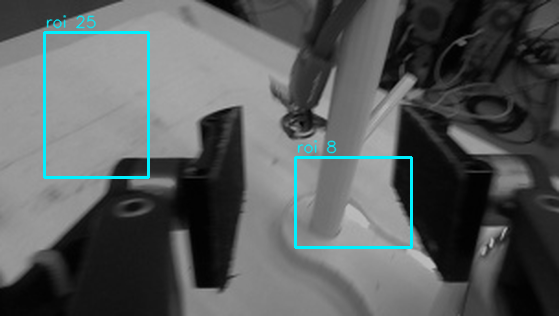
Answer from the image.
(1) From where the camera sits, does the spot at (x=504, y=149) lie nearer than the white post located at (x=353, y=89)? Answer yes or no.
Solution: No
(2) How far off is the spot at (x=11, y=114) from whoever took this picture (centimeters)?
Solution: 34.8
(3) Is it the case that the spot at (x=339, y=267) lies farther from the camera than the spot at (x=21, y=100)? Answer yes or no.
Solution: No
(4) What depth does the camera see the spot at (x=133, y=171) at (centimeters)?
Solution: 8.9
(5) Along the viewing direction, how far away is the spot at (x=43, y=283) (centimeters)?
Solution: 6.7
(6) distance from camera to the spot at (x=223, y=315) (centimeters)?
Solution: 23.0
